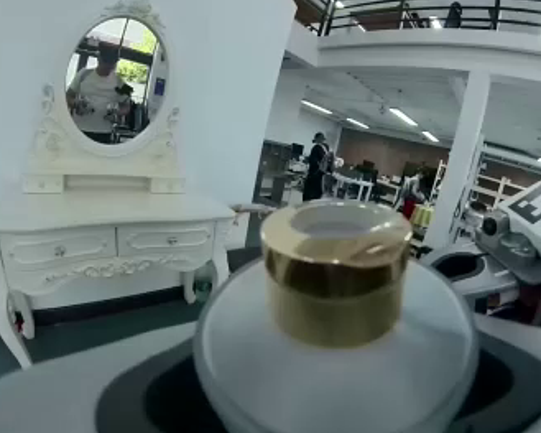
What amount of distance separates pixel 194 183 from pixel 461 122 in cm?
264.9

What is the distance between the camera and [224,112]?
145.1 cm

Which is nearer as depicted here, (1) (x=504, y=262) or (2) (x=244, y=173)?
(1) (x=504, y=262)

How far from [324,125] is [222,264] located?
503.4 cm

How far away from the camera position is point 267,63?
1480mm

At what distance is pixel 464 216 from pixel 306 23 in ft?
12.442

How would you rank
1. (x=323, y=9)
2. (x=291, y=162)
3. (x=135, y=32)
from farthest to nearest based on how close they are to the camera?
(x=291, y=162) > (x=323, y=9) > (x=135, y=32)

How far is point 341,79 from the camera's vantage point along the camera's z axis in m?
4.176

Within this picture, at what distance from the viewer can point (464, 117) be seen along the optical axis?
201.0 cm

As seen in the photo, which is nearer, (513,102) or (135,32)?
(135,32)

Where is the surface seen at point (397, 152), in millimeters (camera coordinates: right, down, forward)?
(2943, -1514, 5203)

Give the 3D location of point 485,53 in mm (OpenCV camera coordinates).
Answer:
(2204, -1740, 1684)

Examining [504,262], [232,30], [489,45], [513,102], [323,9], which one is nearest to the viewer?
[504,262]

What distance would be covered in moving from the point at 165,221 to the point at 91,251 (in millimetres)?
302

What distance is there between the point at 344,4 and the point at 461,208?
3768mm

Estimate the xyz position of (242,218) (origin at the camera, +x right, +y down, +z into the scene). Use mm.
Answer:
(-205, 13, 1836)

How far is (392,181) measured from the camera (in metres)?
5.313

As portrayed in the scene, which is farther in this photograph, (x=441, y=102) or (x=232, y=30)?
(x=441, y=102)

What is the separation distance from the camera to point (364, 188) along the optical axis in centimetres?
614.0

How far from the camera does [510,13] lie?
1504 millimetres

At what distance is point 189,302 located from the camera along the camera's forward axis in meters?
1.650

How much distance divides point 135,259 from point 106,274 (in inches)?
5.13

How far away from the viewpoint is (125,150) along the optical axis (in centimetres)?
116.3
